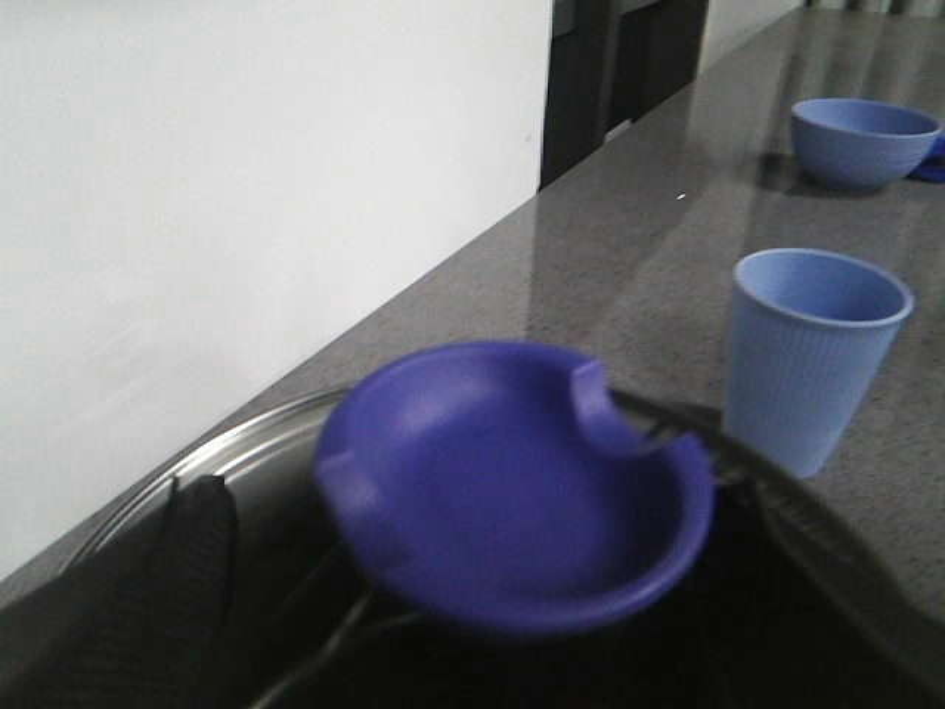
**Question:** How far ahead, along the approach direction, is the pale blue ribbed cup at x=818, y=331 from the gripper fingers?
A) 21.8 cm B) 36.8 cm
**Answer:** A

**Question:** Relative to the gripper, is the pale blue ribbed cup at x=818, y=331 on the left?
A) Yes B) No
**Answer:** B

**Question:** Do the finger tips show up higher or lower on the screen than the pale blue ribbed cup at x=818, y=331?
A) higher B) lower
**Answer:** B

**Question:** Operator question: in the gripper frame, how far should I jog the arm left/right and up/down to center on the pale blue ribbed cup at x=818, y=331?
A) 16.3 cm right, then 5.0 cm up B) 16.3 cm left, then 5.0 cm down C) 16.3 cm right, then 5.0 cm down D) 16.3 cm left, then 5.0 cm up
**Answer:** C

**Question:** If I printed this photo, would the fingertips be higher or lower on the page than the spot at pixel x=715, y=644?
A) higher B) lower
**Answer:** A

